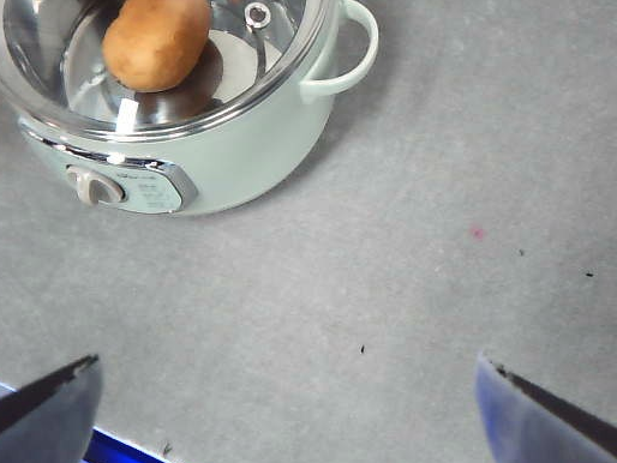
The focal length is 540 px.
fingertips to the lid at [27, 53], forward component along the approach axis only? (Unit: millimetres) Close to 276 mm.
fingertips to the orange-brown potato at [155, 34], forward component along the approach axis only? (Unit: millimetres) Close to 297 mm.
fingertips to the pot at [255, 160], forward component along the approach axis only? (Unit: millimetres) Close to 267 mm.
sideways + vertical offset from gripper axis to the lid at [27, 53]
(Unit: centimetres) Aligning the claw with the lid at [27, 53] in the gripper's frame takes 18.2 cm left and 7.4 cm up.
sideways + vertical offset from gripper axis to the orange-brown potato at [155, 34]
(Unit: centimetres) Move the gripper 10.0 cm left and 8.6 cm up.
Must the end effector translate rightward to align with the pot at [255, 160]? nope
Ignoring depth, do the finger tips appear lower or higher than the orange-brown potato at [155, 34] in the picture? The finger tips are lower in the picture.
